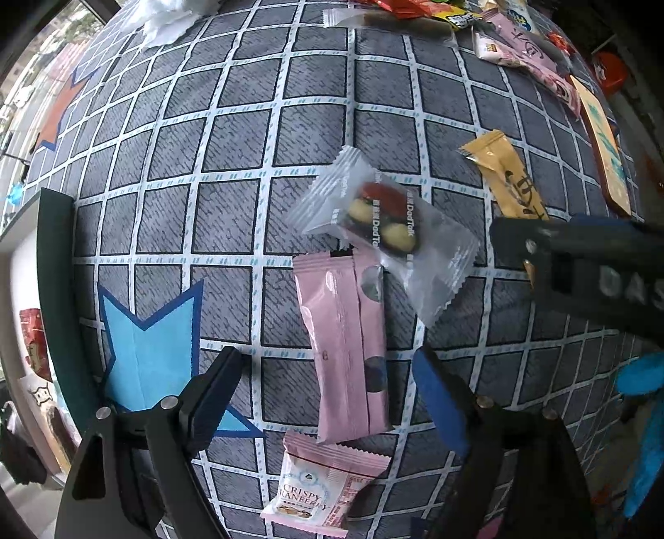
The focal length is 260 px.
estimated width of the pink wrapper at (x=340, y=290) (centimeters): 3.5
